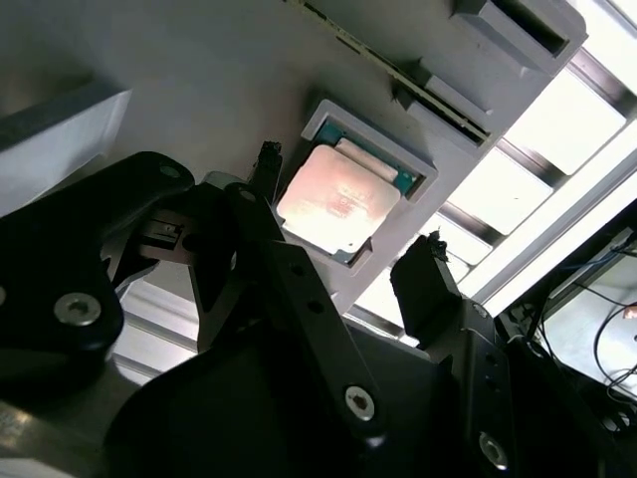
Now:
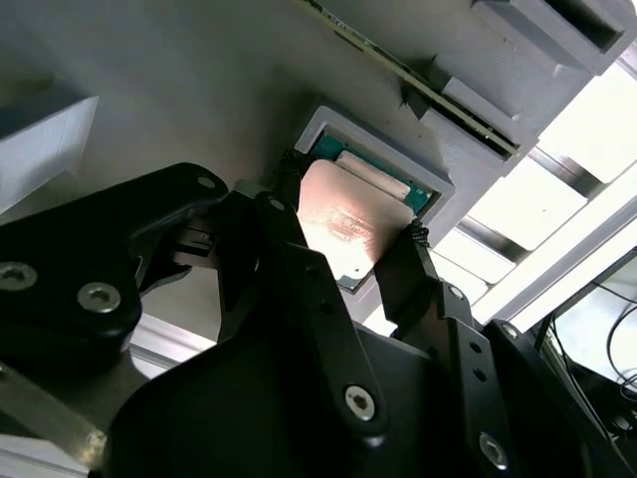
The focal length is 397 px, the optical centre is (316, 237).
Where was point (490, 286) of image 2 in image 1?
[470, 267]
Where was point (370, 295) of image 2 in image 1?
[364, 270]
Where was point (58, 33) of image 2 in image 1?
[99, 34]
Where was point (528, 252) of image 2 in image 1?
[503, 236]
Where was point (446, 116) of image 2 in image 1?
[428, 107]
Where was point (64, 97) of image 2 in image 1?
[102, 88]
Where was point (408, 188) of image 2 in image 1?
[396, 172]
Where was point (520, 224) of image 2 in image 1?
[496, 208]
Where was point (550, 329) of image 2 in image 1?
[539, 330]
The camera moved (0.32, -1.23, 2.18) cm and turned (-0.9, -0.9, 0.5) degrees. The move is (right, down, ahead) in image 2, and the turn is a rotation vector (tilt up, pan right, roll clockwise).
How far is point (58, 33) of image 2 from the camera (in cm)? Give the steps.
Same point in image 1: (99, 34)
Lens distortion: small
With the camera's turn undone = (99, 34) rotated by (0.9, 0.9, -0.5) degrees = (104, 30)
Parallax in x = 104 - 58 = 46 px
Pixels from centre = 104 - 316 = -212 px
Depth = (focal length * move right - pixels from centre * move ahead) / parallax = (397 * 0.32 - (-212) * 2.18) / 46 = (127.04 - (-462.16)) / 46 = 589.2 / 46 = 12.8 cm
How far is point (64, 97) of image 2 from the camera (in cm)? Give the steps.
Same point in image 1: (102, 88)
Lens distortion: small
With the camera's turn undone = (102, 88) rotated by (0.9, 0.9, -0.5) degrees = (107, 84)
Parallax in x = 107 - 64 = 43 px
Pixels from centre = 107 - 316 = -209 px
Depth = (focal length * move right - pixels from centre * move ahead) / parallax = (397 * 0.32 - (-209) * 2.18) / 43 = (127.04 - (-455.62)) / 43 = 582.66 / 43 = 13.6 cm
